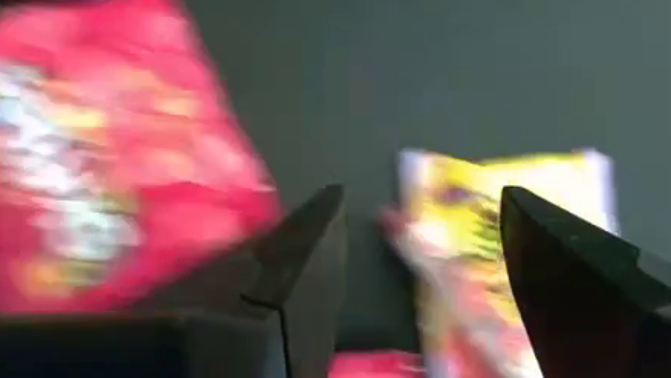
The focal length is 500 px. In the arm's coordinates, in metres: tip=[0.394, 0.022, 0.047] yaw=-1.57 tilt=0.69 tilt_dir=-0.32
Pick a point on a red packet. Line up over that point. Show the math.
Red packet: at (68, 166)
Going straight down, the gripper lands at: (370, 227)
Gap right in the picture ≈ -0.087 m
Gap up in the picture ≈ 0.013 m
Picture right, in the arm's axes = (cos(yaw), sin(yaw)) = (cos(-1.57), sin(-1.57)) = (0.001, -1.000)
Picture up, in the arm's axes = (-sin(yaw), cos(yaw)) = (1.000, 0.001)
Move = gap right · picture right + gap up · picture up = -0.087 · (0.001, -1.000) + 0.013 · (1.000, 0.001) = (0.013, 0.087) m
Target = tip + move = (0.394, 0.022) + (0.013, 0.087) = (0.407, 0.109) m
Length of the move = √(0.013² + 0.087²) = 0.088 m
Lined up already (within 0.02 m)? 0.088 ≥ 0.02, so no
